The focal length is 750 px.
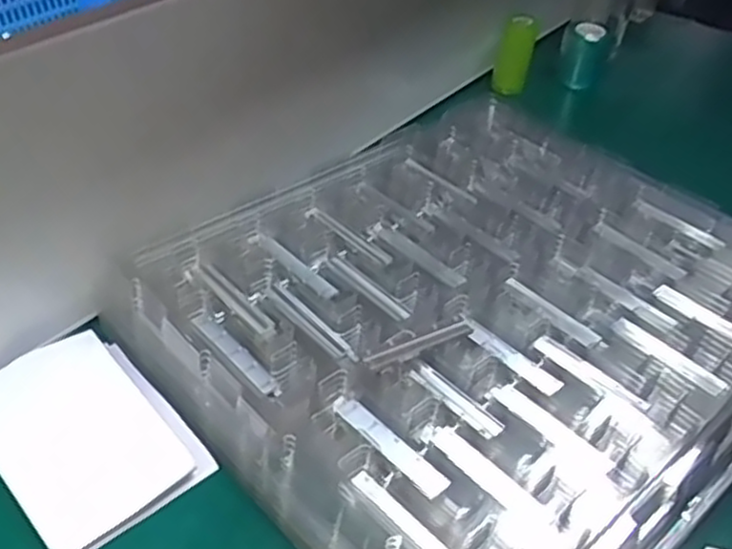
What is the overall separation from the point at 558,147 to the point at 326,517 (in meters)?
0.45

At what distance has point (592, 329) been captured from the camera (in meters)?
0.54

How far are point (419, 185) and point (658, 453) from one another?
0.31m

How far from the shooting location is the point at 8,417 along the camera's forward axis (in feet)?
1.60

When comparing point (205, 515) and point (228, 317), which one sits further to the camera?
point (228, 317)

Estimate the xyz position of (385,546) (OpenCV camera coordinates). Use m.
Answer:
(0.010, 0.141, 0.385)

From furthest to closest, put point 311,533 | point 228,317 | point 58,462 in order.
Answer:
point 228,317 → point 58,462 → point 311,533

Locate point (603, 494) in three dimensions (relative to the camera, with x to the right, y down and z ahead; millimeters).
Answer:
(131, 122, 419)

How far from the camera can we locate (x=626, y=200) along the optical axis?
0.66 meters

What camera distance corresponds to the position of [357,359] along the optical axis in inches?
19.71

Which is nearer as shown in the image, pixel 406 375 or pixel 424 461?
pixel 424 461

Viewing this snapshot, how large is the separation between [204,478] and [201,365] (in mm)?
72

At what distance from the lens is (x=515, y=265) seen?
0.58 m

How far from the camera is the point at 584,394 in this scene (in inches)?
19.30

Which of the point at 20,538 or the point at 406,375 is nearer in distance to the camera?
the point at 20,538

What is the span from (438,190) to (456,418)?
25.5 centimetres

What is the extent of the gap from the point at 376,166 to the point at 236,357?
258 mm

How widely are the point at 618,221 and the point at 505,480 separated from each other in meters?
0.29

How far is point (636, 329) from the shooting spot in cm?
53.9

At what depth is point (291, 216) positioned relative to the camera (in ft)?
2.01

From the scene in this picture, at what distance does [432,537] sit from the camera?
0.41 m

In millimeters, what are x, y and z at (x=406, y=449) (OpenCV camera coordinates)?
(24, 104, 445)

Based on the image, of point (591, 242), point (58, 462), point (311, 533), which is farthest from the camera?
point (591, 242)
